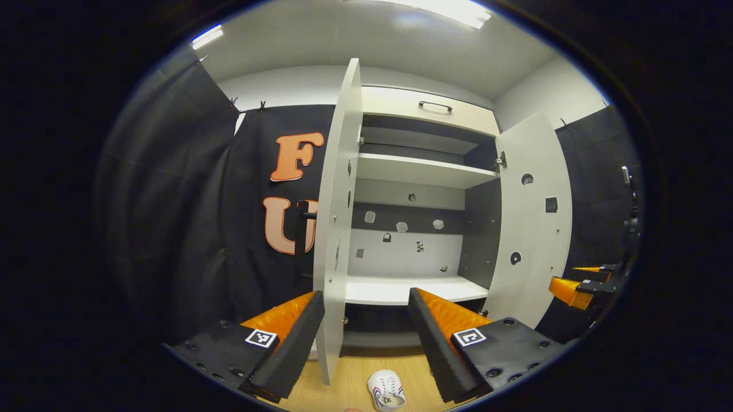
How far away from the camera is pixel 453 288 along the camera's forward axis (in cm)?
51.4

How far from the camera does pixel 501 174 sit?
47.7cm

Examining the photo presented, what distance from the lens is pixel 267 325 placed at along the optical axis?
0.076m

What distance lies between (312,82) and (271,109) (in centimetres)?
47.7

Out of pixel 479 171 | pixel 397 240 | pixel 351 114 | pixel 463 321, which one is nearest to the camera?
pixel 463 321

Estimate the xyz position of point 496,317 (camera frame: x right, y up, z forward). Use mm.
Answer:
(388, -366, 341)

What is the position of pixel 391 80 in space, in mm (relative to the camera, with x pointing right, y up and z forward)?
(261, 1434, 1381)

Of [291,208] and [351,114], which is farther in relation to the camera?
[291,208]

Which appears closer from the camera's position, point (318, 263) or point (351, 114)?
point (318, 263)

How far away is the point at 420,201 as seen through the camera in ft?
2.360

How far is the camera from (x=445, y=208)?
0.717 metres

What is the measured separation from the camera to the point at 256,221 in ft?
2.723

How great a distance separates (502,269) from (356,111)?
634mm

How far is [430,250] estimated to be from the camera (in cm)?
70.9

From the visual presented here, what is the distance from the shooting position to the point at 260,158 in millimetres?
886

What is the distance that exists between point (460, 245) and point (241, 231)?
107.0 cm

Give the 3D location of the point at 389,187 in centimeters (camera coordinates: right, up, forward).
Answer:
(9.4, 9.4, 72.2)

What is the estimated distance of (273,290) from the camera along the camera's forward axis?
31.16 inches

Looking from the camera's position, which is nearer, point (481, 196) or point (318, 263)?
point (318, 263)

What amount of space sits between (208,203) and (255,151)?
17.49 inches

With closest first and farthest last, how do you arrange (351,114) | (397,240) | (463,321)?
(463,321) < (351,114) < (397,240)

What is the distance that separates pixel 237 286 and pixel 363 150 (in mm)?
999

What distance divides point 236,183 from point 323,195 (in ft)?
3.037
